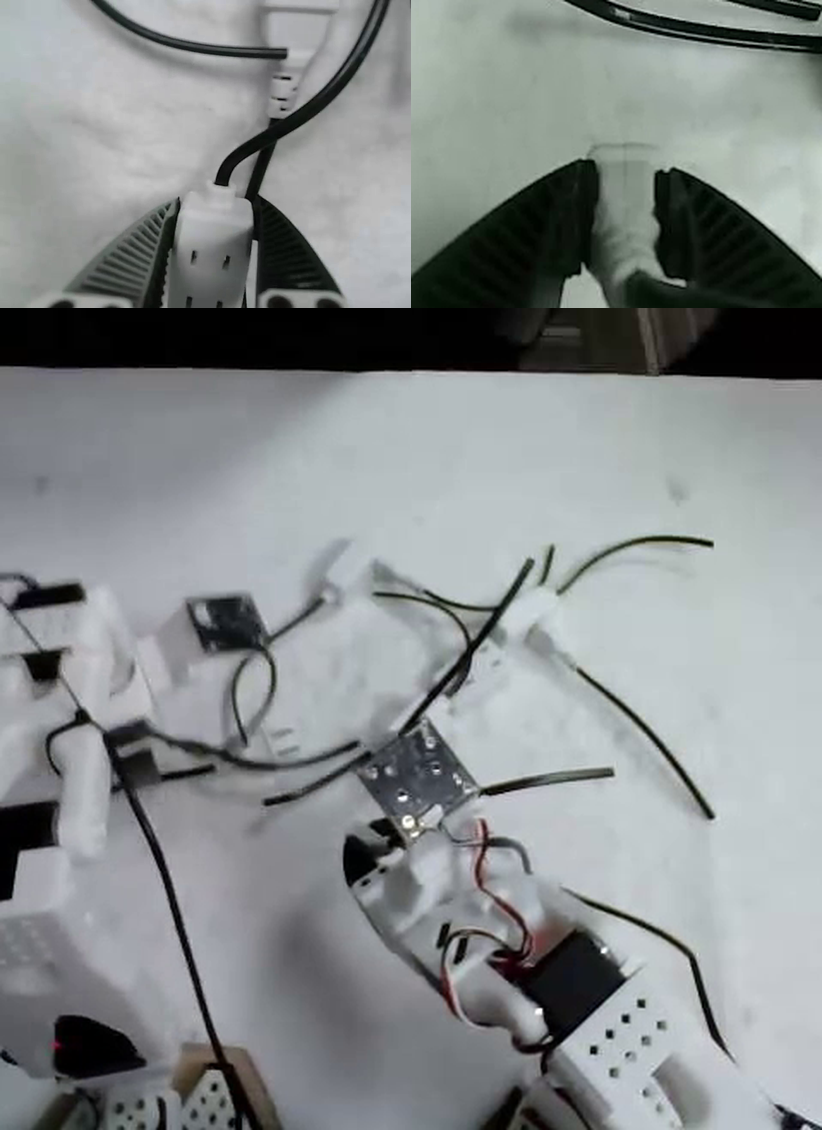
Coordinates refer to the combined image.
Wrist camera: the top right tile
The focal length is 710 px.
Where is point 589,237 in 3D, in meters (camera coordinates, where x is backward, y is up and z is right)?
(-0.127, -0.014, -0.005)

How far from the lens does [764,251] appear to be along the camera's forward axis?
0.362 ft

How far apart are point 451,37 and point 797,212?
110 millimetres

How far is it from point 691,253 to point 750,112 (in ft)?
0.31

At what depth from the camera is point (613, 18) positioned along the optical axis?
0.20 meters

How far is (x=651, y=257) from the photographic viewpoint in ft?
0.39

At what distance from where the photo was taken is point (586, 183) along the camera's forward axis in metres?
0.13

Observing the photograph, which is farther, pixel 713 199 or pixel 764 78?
pixel 764 78

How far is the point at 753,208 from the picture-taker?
0.19 meters

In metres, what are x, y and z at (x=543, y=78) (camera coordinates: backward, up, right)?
(-0.205, 0.022, -0.021)

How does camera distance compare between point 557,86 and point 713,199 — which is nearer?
point 713,199

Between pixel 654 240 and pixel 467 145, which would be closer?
pixel 654 240

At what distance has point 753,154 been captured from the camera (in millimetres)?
195

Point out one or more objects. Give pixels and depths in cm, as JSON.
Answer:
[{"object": "white connector", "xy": [620, 219], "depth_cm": 12.4}]

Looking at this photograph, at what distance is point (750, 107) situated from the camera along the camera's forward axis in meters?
0.20

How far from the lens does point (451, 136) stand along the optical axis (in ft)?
0.66

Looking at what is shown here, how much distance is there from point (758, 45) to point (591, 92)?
0.162 ft

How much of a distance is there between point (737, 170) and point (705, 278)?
0.299ft
